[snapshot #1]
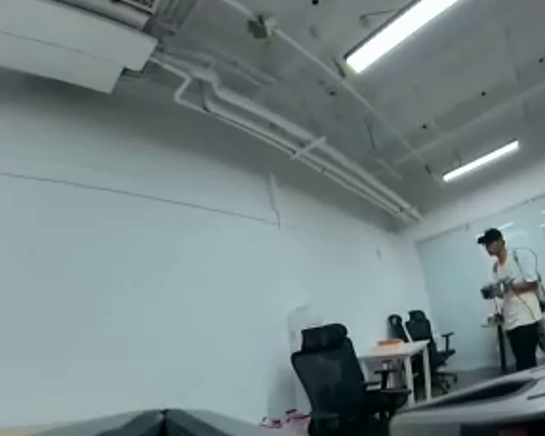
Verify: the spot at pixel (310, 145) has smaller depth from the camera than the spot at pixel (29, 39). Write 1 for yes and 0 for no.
0
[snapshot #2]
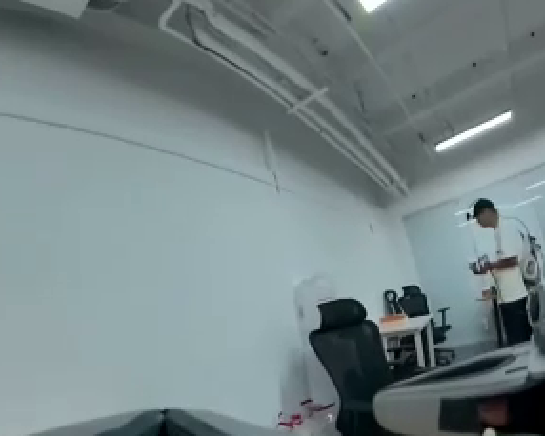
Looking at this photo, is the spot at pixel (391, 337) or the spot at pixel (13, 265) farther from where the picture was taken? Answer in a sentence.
Comparing how far the spot at pixel (391, 337) and the spot at pixel (13, 265) are from the camera, the farther is the spot at pixel (391, 337).
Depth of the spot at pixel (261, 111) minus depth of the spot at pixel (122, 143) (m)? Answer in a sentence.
Along the optical axis, the spot at pixel (261, 111) is offset behind the spot at pixel (122, 143) by 1.46 meters.
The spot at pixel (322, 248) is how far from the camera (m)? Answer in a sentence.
Measured from the camera, the spot at pixel (322, 248) is 2.60 meters away.
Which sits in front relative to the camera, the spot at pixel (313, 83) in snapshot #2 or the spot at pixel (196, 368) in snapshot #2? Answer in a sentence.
Depth-wise, of the spot at pixel (313, 83) in snapshot #2 and the spot at pixel (196, 368) in snapshot #2, the nearer is the spot at pixel (196, 368) in snapshot #2.
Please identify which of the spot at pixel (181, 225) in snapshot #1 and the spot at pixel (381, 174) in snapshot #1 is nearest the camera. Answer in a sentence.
Between the spot at pixel (181, 225) in snapshot #1 and the spot at pixel (381, 174) in snapshot #1, the one that comes first in depth is the spot at pixel (181, 225) in snapshot #1.
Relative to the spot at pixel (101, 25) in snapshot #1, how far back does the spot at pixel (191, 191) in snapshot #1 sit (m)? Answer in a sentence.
Taking the spot at pixel (101, 25) in snapshot #1 as the reference, the spot at pixel (191, 191) in snapshot #1 is farther away by 0.77 meters.
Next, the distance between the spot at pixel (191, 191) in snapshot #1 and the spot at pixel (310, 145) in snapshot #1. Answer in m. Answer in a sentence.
Between the spot at pixel (191, 191) in snapshot #1 and the spot at pixel (310, 145) in snapshot #1, the distance is 1.14 meters.
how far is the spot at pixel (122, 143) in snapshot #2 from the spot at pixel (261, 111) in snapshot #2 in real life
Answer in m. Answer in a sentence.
The straight-line distance between the spot at pixel (261, 111) in snapshot #2 and the spot at pixel (122, 143) in snapshot #2 is 1.69 meters.
